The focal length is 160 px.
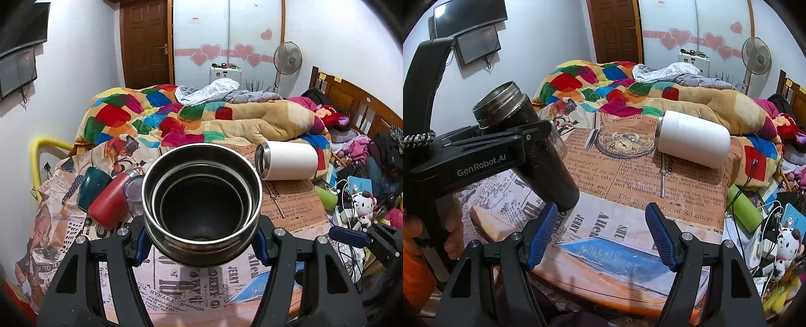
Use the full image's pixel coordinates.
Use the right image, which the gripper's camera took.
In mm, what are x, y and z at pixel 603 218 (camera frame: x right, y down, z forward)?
(6, 82, 239)

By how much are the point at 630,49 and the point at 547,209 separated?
2.852m

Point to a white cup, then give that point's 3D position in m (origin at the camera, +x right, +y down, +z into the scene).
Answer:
[693,138], at (0.156, -0.046, 0.225)

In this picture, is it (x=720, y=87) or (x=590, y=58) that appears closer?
(x=720, y=87)

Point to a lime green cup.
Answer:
(746, 209)

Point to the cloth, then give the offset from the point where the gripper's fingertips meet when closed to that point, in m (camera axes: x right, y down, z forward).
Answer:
(630, 226), offset (0.045, 0.055, 0.093)

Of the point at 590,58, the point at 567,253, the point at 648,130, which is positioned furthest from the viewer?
the point at 590,58

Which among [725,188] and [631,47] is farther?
[631,47]

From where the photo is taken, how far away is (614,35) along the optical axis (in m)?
1.944

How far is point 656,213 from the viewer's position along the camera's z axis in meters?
0.098

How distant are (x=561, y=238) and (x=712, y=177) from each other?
0.292m

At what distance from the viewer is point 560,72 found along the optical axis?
0.772 meters

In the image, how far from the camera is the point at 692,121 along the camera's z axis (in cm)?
22.7

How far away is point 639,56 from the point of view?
1.614 m

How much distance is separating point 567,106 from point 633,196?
1.519 feet

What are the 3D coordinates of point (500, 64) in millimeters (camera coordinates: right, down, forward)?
(-922, -953, 1004)

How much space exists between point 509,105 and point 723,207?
333 millimetres

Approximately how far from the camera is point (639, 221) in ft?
0.738

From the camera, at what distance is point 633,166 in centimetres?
29.4

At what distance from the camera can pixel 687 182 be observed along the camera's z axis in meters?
0.248
